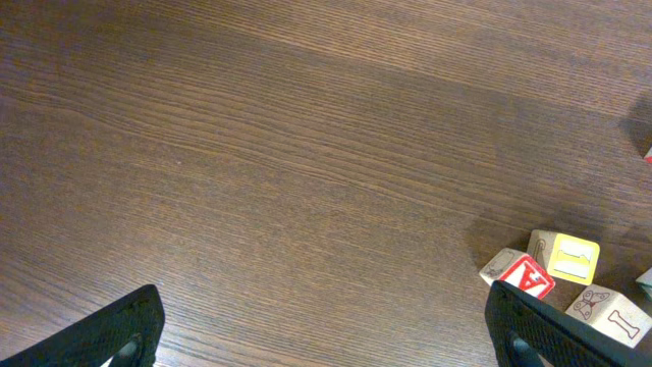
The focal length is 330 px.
the yellow-faced cube real width = 29 mm.
the yellow-faced cube distance from lens = 227 mm.
